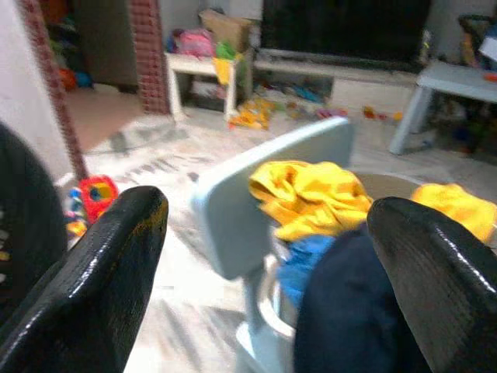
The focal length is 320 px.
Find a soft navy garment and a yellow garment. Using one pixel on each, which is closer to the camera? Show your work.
Soft navy garment: pixel (307, 250), depth ≈ 30.3 cm
Yellow garment: pixel (320, 198), depth ≈ 37.4 cm
Compare the depths: 30.3 < 37.4
Closer: soft navy garment
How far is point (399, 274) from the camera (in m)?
0.084
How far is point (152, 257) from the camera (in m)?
0.085
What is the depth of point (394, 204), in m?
0.089
